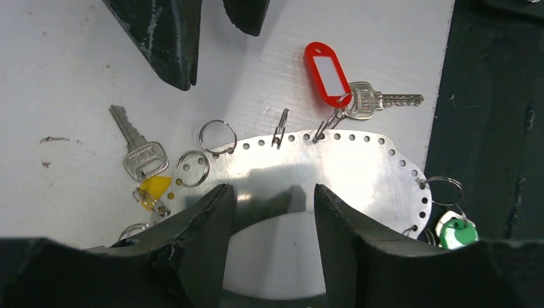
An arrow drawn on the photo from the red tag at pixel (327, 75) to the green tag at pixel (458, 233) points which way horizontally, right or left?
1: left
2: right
2
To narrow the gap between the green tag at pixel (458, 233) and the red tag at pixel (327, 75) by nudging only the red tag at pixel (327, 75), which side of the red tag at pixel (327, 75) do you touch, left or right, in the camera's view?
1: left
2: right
1
